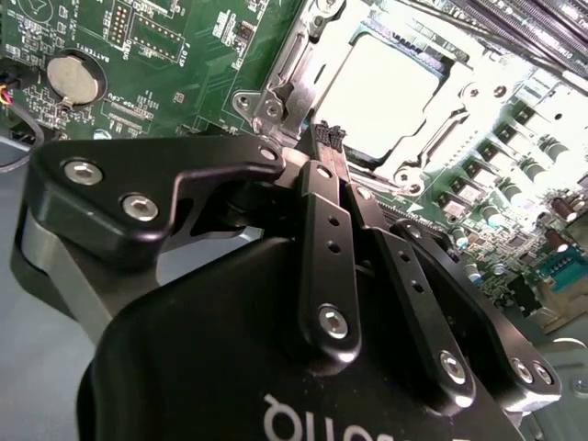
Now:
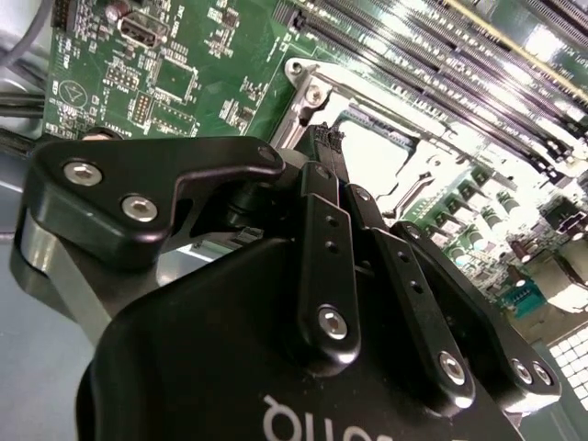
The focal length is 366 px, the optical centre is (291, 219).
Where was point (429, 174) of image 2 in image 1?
[463, 109]
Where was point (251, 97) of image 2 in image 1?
[251, 8]
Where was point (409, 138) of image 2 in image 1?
[441, 61]
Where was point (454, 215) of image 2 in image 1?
[489, 162]
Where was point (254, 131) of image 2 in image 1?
[254, 54]
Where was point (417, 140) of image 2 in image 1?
[451, 62]
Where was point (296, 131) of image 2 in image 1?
[305, 50]
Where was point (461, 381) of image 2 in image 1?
on the gripper
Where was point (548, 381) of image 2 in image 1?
on the gripper
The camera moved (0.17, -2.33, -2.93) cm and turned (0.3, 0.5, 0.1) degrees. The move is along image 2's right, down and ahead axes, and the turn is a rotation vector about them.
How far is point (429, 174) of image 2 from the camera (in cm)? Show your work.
Match in image 1: (463, 109)
Lens distortion: small
Without the rotation = (463, 109) rotated by (-0.3, -0.5, -0.1) degrees = (459, 111)
Disparity in y = 111 - 174 = -63 px
Pixels from centre = 111 - 219 = -108 px
Depth = (focal length · move down - pixels from centre · move ahead) / disparity = (366 · (-2.33) - (-108) · (-2.93)) / (-63) = (-852.78 - 316.44) / (-63) = -1169.22 / (-63) = 18.6 cm
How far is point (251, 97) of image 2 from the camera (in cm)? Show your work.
Match in image 1: (251, 8)
Lens distortion: small
Without the rotation = (251, 8) rotated by (-0.3, -0.5, -0.1) degrees = (248, 10)
Disparity in y = 10 - 97 = -87 px
Pixels from centre = 10 - 219 = -209 px
Depth = (focal length · move down - pixels from centre · move ahead) / disparity = (366 · (-2.33) - (-209) · (-2.93)) / (-87) = (-852.78 - 612.37) / (-87) = -1465.15 / (-87) = 16.8 cm
